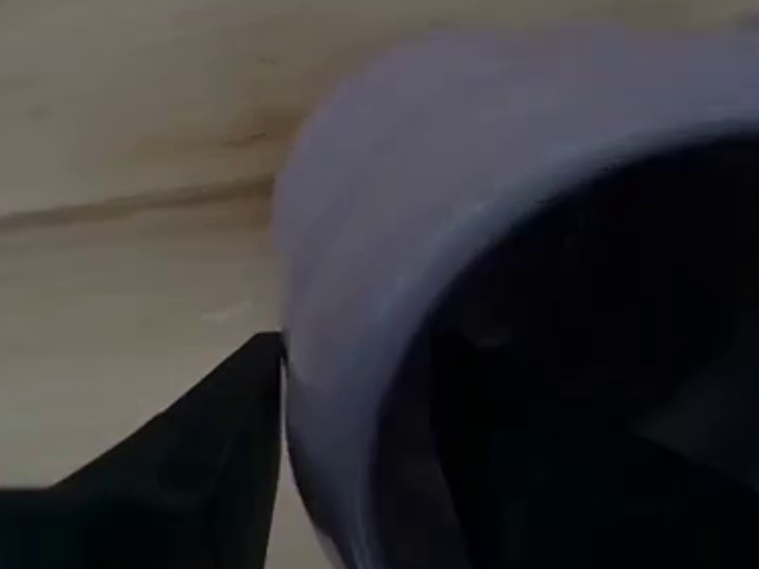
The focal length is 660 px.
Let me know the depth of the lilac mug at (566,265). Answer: 15.7 centimetres.
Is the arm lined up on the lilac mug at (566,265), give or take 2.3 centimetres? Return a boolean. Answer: False
